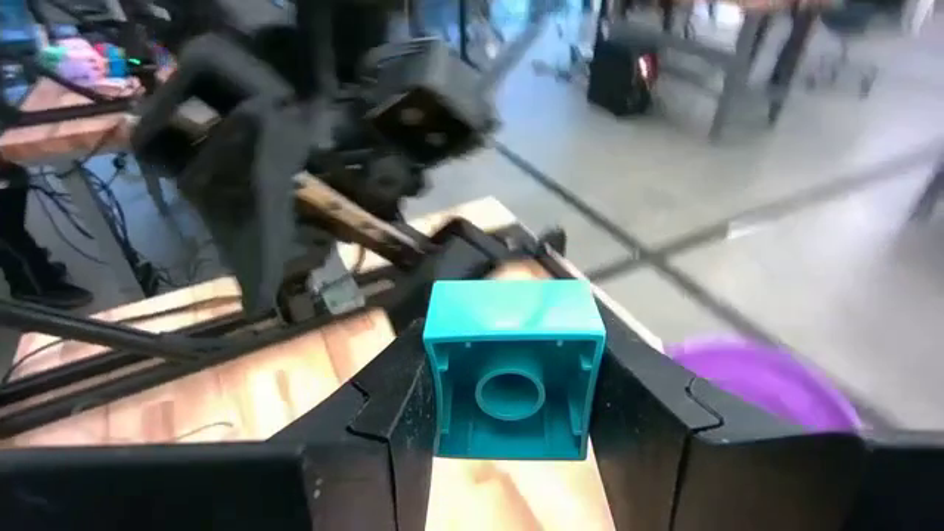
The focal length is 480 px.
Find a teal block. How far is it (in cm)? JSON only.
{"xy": [514, 368], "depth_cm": 8.8}
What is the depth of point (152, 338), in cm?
56.5
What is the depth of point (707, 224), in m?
2.597
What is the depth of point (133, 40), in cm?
149.4
